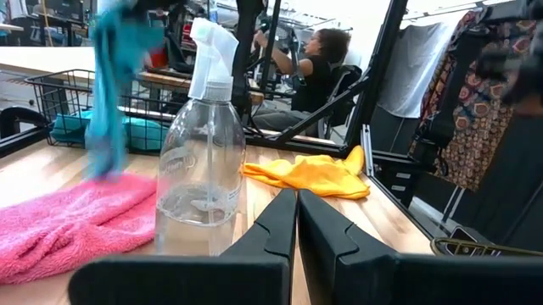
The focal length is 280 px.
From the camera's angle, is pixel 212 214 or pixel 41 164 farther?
pixel 41 164

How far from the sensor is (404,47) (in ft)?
10.915

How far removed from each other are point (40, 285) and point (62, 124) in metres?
0.381

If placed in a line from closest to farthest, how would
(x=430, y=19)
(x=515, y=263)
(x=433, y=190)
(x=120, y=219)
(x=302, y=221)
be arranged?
(x=515, y=263) → (x=302, y=221) → (x=120, y=219) → (x=433, y=190) → (x=430, y=19)

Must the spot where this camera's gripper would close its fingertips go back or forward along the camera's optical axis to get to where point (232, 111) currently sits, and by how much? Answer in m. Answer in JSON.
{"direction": "forward", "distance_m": 0.149}

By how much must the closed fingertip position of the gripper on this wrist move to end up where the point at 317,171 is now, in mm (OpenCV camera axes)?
(87, 18, 496)

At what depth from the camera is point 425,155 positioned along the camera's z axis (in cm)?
86.9

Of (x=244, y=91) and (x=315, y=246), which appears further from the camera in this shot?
(x=244, y=91)

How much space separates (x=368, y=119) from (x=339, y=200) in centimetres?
34.1

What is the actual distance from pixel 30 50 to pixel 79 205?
2002 mm

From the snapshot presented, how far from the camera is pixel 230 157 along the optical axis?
261mm

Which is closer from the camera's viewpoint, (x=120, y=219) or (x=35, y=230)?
(x=35, y=230)

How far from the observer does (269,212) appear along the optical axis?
82 millimetres

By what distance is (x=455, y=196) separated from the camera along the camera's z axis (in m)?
2.329

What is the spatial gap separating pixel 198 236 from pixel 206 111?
11.5cm

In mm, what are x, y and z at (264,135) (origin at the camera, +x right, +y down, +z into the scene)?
(-27, -58, 813)

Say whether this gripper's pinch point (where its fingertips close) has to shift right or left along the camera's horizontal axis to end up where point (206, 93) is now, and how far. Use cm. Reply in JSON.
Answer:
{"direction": "left", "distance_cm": 6.7}

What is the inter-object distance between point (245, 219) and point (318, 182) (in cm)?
21.4

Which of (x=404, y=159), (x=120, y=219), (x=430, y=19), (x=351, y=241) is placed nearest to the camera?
(x=351, y=241)

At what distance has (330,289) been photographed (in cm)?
6.5

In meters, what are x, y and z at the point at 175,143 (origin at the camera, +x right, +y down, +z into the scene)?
(-0.088, -0.010, 0.246)

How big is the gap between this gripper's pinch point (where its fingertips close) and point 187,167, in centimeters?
16.4

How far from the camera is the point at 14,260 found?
258mm

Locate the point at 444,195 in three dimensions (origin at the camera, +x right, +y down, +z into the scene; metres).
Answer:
(1.501, 0.357, 2.397)

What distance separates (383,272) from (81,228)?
35.2 centimetres

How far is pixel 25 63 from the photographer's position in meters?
1.314

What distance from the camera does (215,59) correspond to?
0.226m
